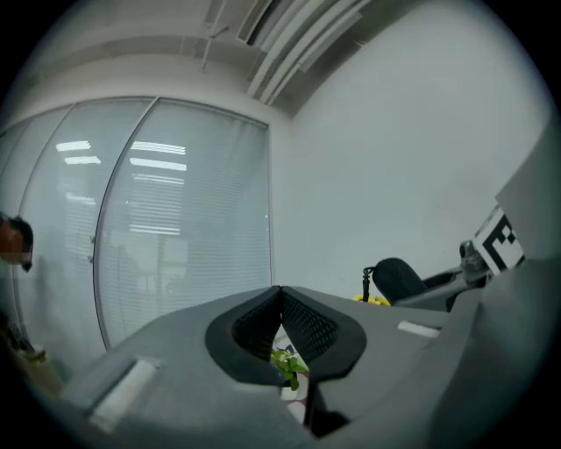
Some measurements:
please estimate depth for the surface at 312,141
Reply in plain English. -> Depth: 967 mm.
which is nearer, the surface at 354,197 or the surface at 264,101
Reply in plain English. -> The surface at 354,197 is the nearer one.
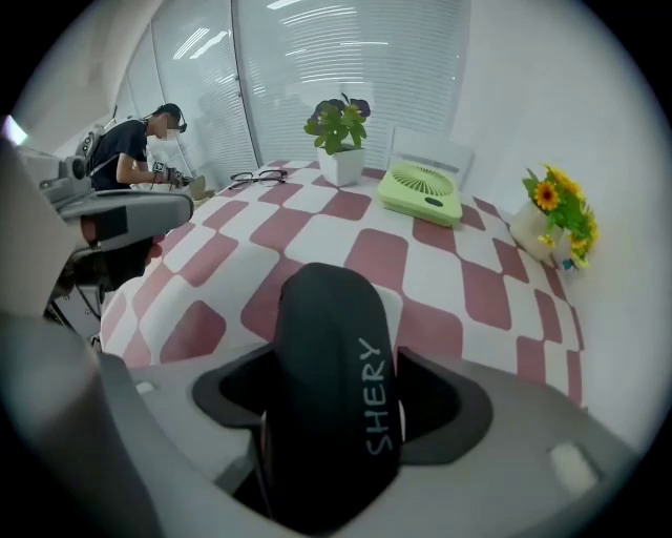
please estimate depth for the surface at 328,190
Reply in plain English. -> Depth: 271 mm.
which is nearer, the surface at 268,189 or the surface at 315,336
Reply in plain English. -> The surface at 315,336 is the nearer one.
